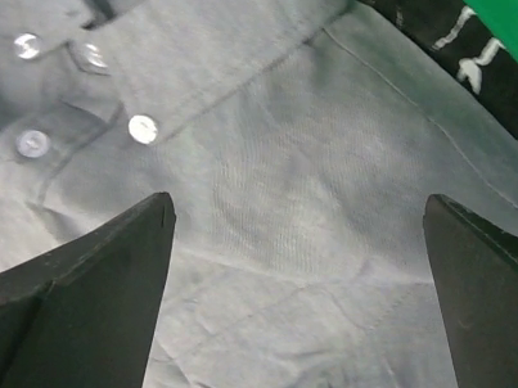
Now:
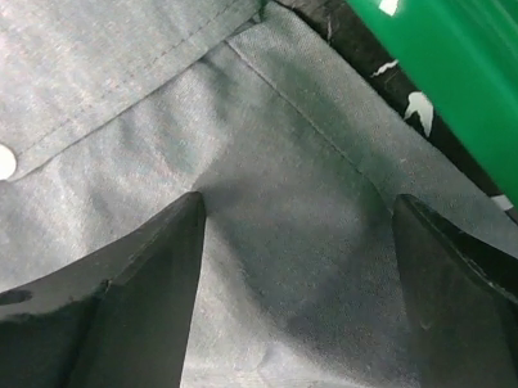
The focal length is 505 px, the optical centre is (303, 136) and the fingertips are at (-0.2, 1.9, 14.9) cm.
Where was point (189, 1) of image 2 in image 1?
out of view
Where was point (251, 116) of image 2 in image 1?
[342, 79]
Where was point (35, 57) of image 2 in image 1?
[179, 45]
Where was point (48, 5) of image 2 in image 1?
[196, 4]
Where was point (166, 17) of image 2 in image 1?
[282, 10]
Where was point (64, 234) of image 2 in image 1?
[194, 181]
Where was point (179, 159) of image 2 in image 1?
[286, 117]
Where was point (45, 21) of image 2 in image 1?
[192, 16]
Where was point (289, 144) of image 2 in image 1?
[372, 96]
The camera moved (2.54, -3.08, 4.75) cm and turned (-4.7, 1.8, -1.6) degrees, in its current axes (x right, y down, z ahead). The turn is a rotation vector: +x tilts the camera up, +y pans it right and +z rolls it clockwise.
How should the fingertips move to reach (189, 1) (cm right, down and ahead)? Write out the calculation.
Same point in image 1: out of view, so can't triangulate
Depth ~ 13.6 cm
Right of the camera = (x - centre x) * depth / focal length = (189 - 303) * 13.6 / 505 = -3.1 cm
Down from the camera = (y - centre y) * depth / focal length = (1 - 136) * 13.6 / 505 = -3.6 cm
Offset = (right, down, depth) - fingertips = (-3.1, -3.6, 13.6) - (-0.2, 1.9, 14.9) = (-2.9, -5.5, -1.3) cm
If I closed now, would that point be between the fingertips? no
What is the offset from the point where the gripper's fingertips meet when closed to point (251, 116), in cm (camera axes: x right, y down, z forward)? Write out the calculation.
Same point in image 1: (342, 79)
Lens distortion: small
With the camera's turn undone = (342, 79) rotated by (4.7, -1.8, 1.6) degrees = (329, 38)
Shift in x = 329 - 251 = 78 px
Pixels from centre = 329 - 303 = 26 px
Depth = (focal length * move right - pixels from centre * move ahead) / shift = (505 * 2.54 - 26 * 4.75) / 78 = (1282.7 - 123.5) / 78 = 1159.2 / 78 = 14.9 cm
Right of the camera = (x - centre x) * depth / focal length = (251 - 303) * 14.9 / 505 = -1.5 cm
Down from the camera = (y - centre y) * depth / focal length = (116 - 136) * 14.9 / 505 = -0.6 cm
Offset = (right, down, depth) - fingertips = (-1.5, -0.6, 14.9) - (-0.2, 1.9, 14.9) = (-1.3, -2.5, 0.0) cm
If I closed now, would that point be between the fingertips? no
